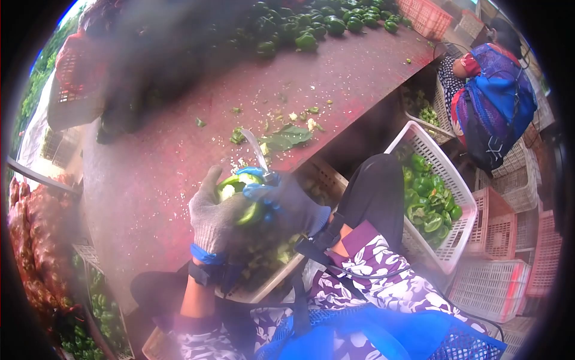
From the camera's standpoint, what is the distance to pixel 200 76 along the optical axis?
53.9 centimetres

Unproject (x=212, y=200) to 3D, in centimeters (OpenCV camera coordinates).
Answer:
(-12.2, 1.7, 28.9)

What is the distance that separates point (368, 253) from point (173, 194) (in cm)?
48.2

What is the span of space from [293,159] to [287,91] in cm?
22.8

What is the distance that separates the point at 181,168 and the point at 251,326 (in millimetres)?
445

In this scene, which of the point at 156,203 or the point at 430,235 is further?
the point at 430,235

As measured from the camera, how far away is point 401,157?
66.1cm

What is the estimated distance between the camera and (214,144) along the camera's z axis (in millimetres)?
464

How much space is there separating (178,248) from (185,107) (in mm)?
447

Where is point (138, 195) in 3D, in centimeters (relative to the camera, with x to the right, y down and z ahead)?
(-46.3, 1.6, 44.3)

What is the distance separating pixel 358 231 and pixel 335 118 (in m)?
0.313

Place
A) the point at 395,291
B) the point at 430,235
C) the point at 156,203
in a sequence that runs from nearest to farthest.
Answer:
1. the point at 395,291
2. the point at 156,203
3. the point at 430,235

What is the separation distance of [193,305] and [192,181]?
12.38 inches

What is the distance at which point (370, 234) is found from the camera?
28.7 cm

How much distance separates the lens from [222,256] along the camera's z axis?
281 mm

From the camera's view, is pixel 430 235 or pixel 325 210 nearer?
pixel 325 210

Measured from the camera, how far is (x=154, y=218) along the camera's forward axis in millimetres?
417

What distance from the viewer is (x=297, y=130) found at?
44.6cm

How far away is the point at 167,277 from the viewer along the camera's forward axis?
0.383 m

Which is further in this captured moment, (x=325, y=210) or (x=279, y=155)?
(x=279, y=155)

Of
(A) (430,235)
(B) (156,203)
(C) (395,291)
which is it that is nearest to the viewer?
(C) (395,291)

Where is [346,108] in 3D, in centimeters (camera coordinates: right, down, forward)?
(17.0, -23.0, 46.8)

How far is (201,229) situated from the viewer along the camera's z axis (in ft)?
0.865
